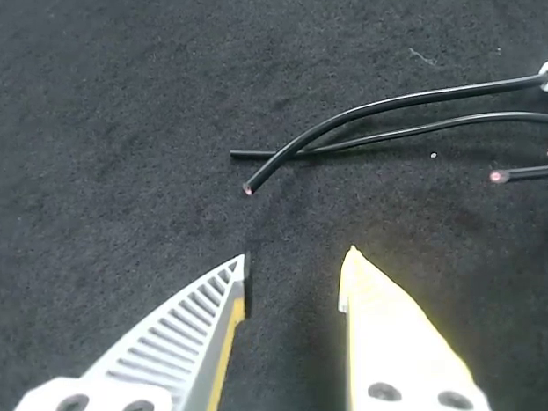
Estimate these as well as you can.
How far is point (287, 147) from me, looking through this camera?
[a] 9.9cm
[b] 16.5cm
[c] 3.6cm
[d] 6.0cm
b
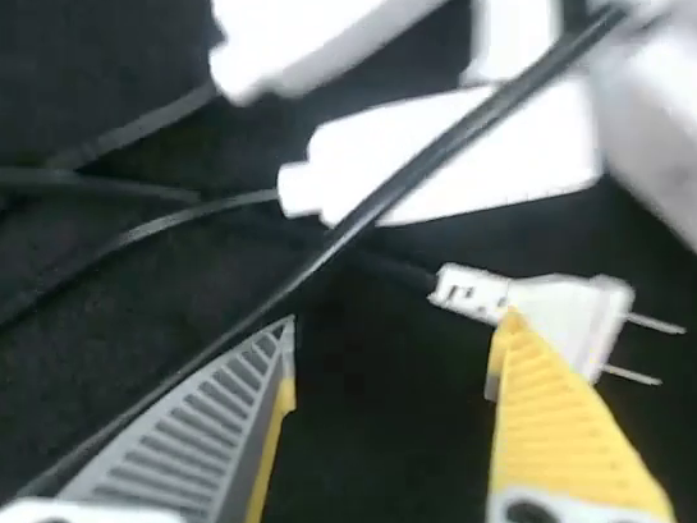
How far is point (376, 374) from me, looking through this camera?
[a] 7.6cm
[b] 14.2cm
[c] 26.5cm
b
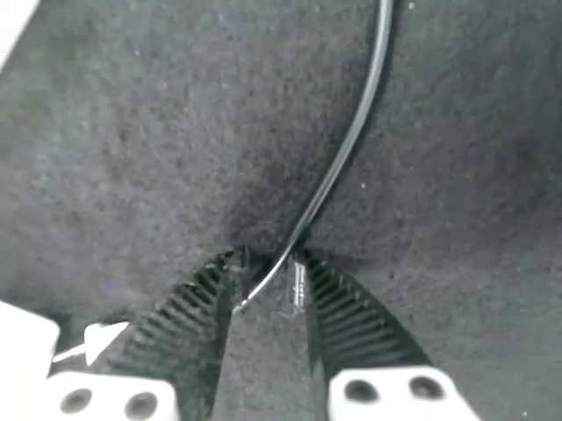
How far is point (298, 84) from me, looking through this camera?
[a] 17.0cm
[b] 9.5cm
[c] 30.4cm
b
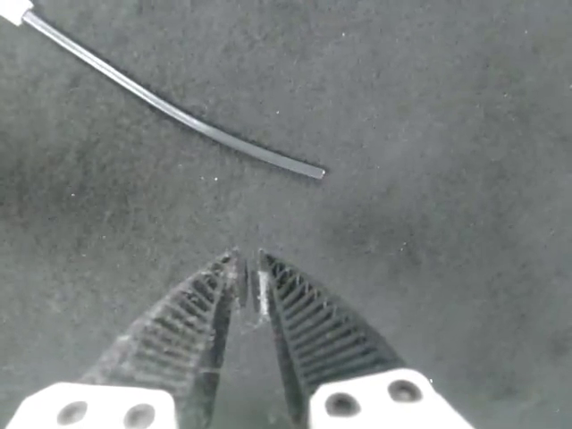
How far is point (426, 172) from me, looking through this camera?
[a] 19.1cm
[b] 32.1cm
a
